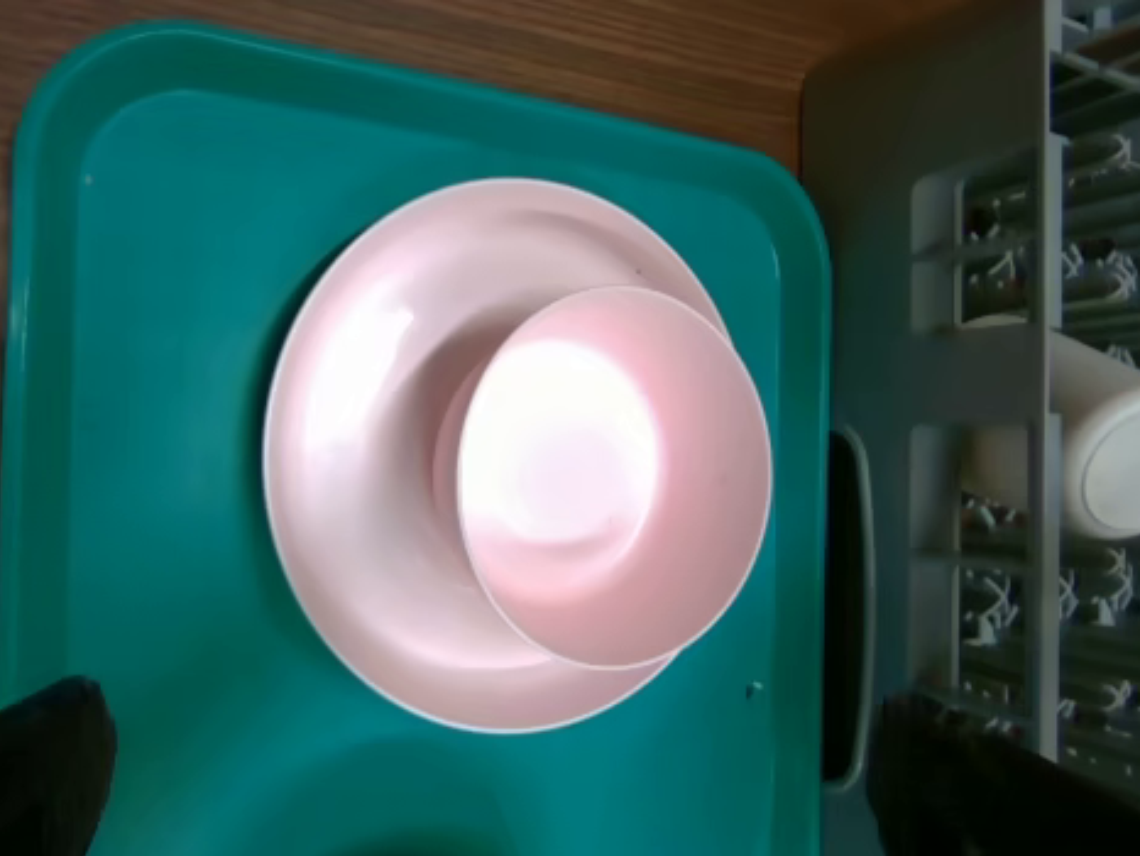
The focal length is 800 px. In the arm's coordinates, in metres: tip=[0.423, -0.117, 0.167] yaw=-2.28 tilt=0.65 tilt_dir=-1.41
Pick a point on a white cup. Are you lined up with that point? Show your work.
White cup: pixel (1136, 426)
Spot straight below the gripper: (249, 561)
Offset right in the picture ≈ 0.267 m
Offset up in the picture ≈ 0.046 m
Picture right, in the arm's axes = (cos(yaw), sin(yaw)) = (cos(-2.28), sin(-2.28)) = (-0.651, -0.759)
Picture up, in the arm's axes = (-sin(yaw), cos(yaw)) = (0.759, -0.651)
Move = offset right × picture right + offset up × picture up = 0.267 × (-0.651, -0.759) + 0.046 × (0.759, -0.651) = (-0.139, -0.233) m
Goal = tip + move = (0.423, -0.117) + (-0.139, -0.233) = (0.284, -0.350) m
Distance to move = √((-0.139)² + (-0.233)²) = 0.271 m
Lined up (within 0.02 m)? 0.271 ≥ 0.02, so no
